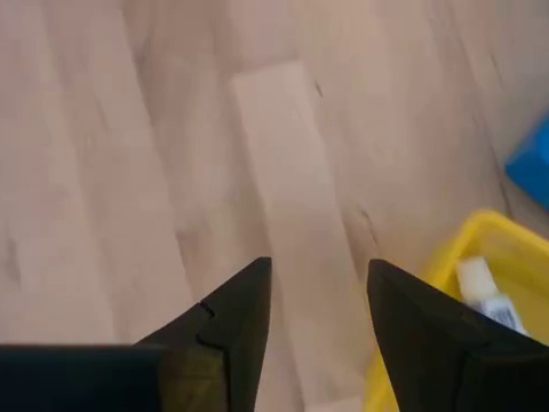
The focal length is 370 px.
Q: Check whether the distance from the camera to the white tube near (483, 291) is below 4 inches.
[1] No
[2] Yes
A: 1
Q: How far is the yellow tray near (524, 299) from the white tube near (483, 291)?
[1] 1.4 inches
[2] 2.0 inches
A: 1
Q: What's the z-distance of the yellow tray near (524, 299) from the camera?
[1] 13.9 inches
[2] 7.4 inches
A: 2
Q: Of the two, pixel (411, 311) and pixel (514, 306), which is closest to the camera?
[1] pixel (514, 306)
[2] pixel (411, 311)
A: 2
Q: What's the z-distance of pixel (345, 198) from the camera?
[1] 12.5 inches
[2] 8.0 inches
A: 2
